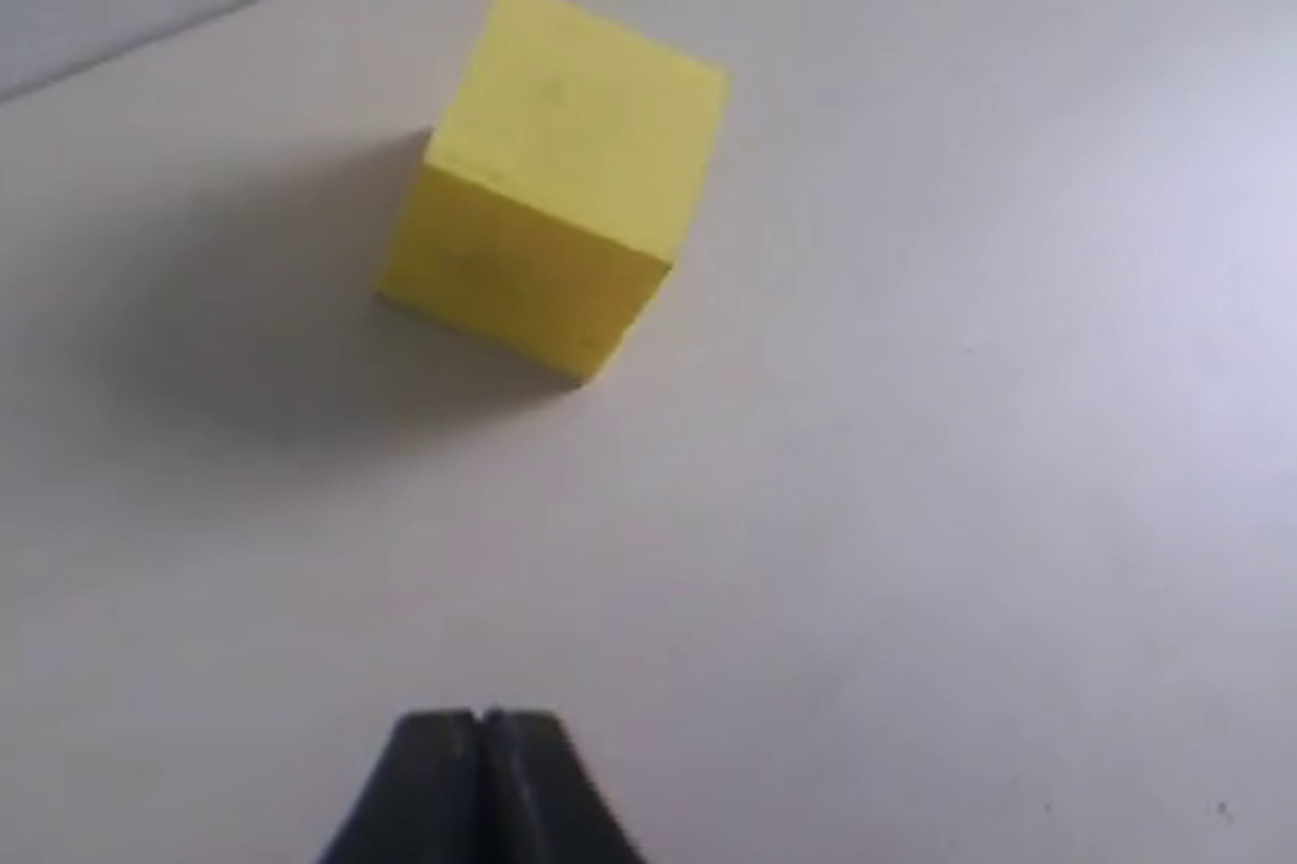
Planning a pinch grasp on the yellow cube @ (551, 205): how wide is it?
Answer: 5.7 cm
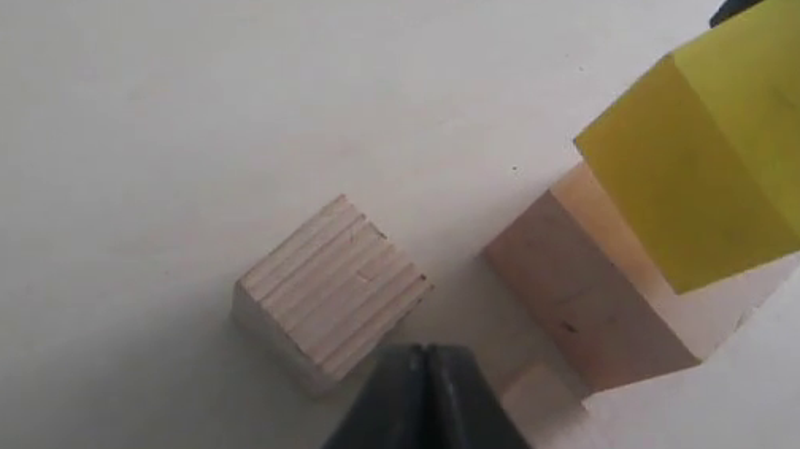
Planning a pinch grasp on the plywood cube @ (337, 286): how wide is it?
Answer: 5.5 cm
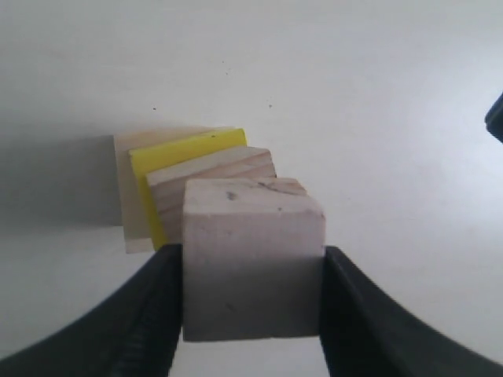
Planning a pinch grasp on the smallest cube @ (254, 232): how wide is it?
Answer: 3.9 cm
